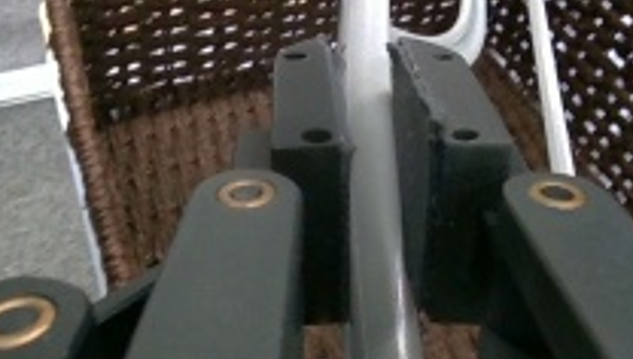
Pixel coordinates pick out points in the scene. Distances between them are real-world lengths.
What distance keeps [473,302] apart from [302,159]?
3.2 centimetres

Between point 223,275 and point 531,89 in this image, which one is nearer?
point 223,275

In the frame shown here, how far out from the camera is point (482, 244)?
8.9 centimetres

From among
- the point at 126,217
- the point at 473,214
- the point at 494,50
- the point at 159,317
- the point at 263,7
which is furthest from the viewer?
the point at 494,50

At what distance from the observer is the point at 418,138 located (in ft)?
0.31

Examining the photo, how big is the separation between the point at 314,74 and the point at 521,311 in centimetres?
5.0

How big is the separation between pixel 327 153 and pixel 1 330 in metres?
0.04

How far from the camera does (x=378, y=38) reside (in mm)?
125

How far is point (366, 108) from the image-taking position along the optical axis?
0.11 metres

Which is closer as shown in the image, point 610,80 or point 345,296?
point 345,296

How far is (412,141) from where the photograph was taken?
96 millimetres

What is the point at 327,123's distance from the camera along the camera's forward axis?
93 mm

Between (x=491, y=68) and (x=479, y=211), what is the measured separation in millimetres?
347

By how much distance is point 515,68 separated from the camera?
0.41m

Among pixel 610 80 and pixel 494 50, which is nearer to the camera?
pixel 610 80

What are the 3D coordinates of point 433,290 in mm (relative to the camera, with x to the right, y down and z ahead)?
(16, 15, 92)

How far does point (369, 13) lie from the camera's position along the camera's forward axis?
12.9 centimetres

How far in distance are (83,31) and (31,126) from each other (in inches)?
39.81

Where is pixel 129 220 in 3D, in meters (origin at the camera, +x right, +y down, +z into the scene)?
(-0.090, 0.020, 0.322)

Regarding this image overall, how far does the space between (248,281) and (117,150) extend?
0.986 ft

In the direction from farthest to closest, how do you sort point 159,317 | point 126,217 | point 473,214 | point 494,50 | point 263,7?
point 494,50, point 263,7, point 126,217, point 473,214, point 159,317

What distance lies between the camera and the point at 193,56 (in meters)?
0.37

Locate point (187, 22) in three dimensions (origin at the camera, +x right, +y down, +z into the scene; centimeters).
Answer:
(-7.0, -8.5, 35.4)
